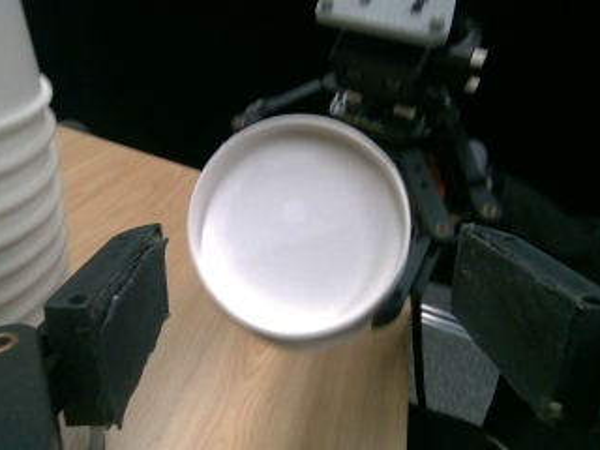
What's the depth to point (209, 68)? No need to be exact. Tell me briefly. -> From where the picture was taken, point (209, 68) is about 95 cm away.
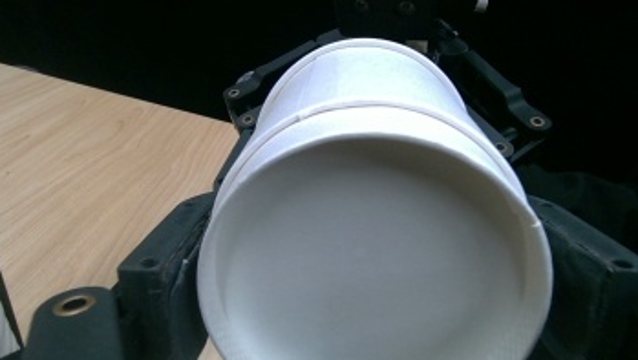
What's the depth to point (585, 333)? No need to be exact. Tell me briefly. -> From where the picture was taken, point (585, 333) is about 7 cm away.
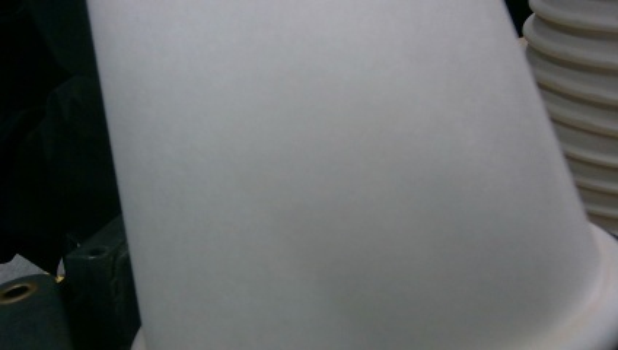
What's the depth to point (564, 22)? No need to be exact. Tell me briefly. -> From where the picture was taken, point (564, 22) is about 11 cm away.
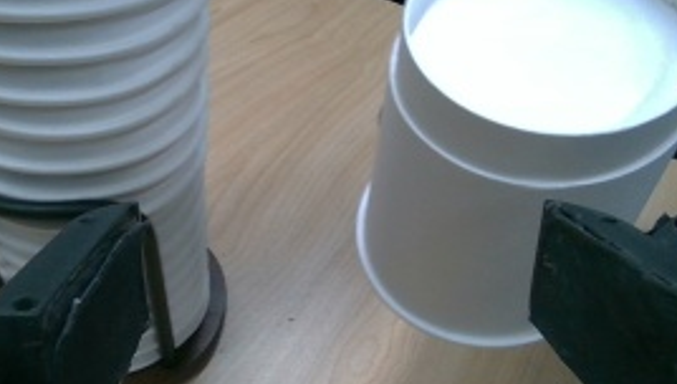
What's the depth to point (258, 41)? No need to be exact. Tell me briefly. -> From where the picture was taken, point (258, 41) is about 47 cm away.
